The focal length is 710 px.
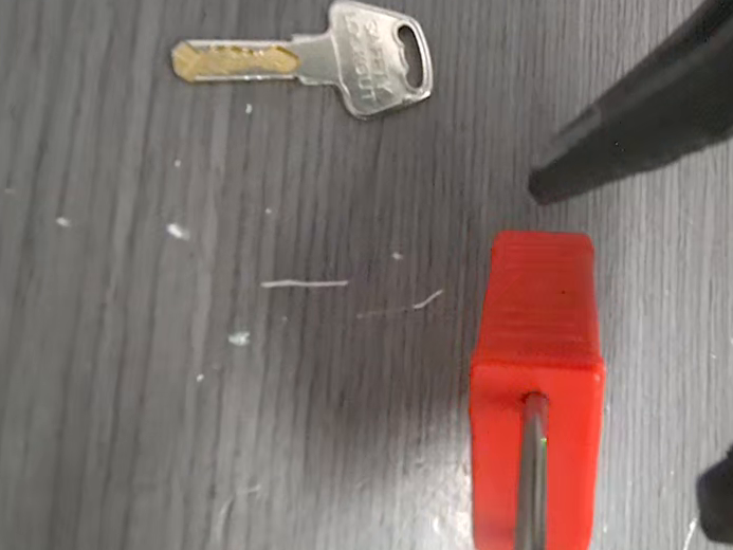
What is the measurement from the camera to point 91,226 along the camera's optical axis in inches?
5.35

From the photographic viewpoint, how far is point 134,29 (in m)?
0.142

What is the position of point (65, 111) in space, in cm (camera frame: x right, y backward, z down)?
(-5.0, -13.7, -2.7)

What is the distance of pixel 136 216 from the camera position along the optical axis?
0.455ft

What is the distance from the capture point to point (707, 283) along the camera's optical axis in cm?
18.7

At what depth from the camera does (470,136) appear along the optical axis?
164mm

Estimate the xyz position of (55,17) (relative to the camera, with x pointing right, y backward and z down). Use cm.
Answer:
(-5.2, -13.8, -4.2)

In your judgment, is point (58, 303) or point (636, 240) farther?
point (636, 240)

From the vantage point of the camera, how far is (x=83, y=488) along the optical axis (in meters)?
0.131

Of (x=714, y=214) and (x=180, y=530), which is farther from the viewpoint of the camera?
(x=714, y=214)

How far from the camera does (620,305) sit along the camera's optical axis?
0.175 m

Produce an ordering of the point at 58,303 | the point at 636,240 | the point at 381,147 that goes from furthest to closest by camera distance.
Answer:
the point at 636,240 > the point at 381,147 > the point at 58,303

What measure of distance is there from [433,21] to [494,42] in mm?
16

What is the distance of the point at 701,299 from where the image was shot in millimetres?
186

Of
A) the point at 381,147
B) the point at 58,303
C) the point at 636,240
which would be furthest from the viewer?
the point at 636,240

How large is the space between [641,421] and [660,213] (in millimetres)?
53

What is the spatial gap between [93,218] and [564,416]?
0.287ft

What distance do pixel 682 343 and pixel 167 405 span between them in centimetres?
12.9

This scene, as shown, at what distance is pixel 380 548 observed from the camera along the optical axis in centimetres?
14.7

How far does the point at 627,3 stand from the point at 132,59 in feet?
0.416

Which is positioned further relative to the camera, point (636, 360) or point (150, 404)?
point (636, 360)

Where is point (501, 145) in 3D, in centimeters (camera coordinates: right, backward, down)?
(3.3, -16.7, -2.9)

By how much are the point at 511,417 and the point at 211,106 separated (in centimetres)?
8.1
